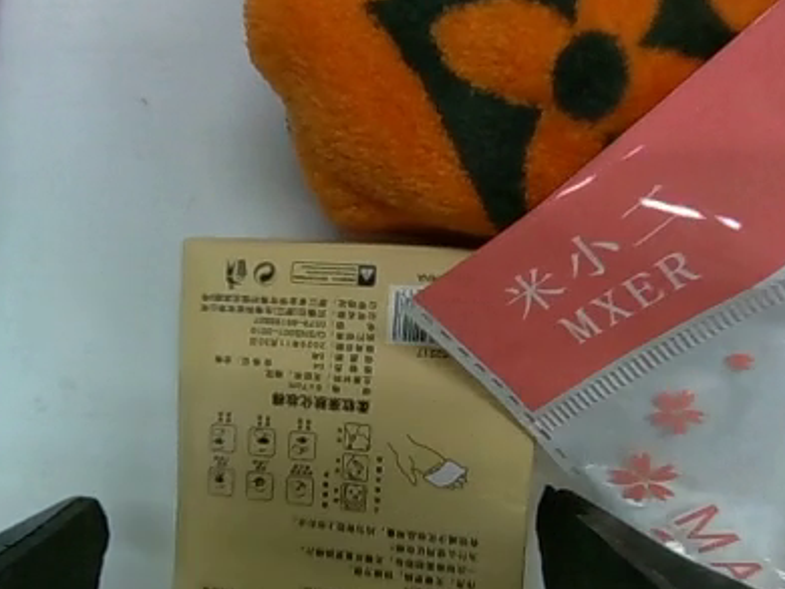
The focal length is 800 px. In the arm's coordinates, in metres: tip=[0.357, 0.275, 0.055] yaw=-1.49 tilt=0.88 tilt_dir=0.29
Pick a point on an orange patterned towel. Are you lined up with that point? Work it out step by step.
Orange patterned towel: at (453, 61)
Spot straight below the gripper: (320, 510)
Gap right in the image ≈ 0.029 m
Gap up in the image ≈ 0.069 m
Image right, in the arm's axes = (cos(yaw), sin(yaw)) = (cos(-1.49), sin(-1.49)) = (0.081, -0.997)
Image up, in the arm's axes = (-sin(yaw), cos(yaw)) = (0.997, 0.081)
Move = gap right × image right + gap up × image up = 0.029 × (0.081, -0.997) + 0.069 × (0.997, 0.081) = (0.071, -0.023) m
Goal = tip + move = (0.357, 0.275) + (0.071, -0.023) = (0.428, 0.252) m
Length of the move = √(0.071² + (-0.023)²) = 0.075 m
Lined up (within 0.02 m)? 0.075 ≥ 0.02, so no
